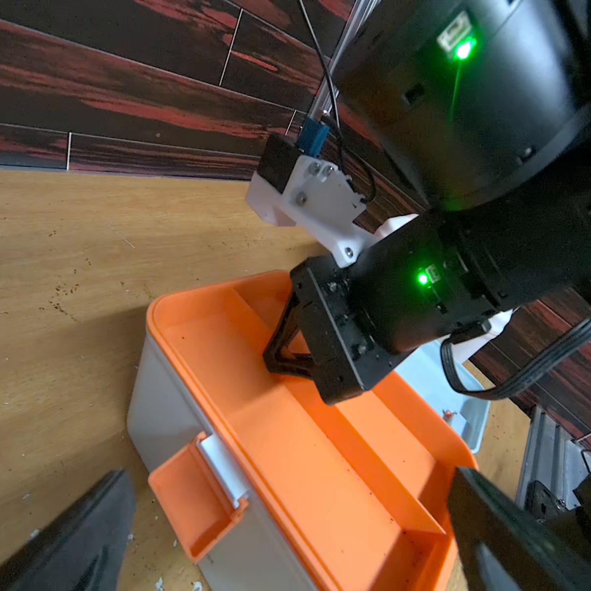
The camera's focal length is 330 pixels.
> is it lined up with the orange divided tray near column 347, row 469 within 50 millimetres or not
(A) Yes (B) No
B
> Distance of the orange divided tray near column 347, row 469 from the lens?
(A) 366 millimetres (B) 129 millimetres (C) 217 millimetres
C
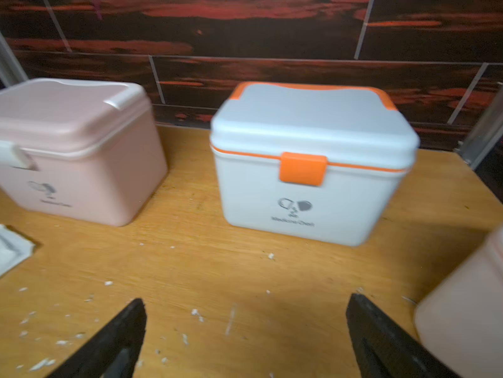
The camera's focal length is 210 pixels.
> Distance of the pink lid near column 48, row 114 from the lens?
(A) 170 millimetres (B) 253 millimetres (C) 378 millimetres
B
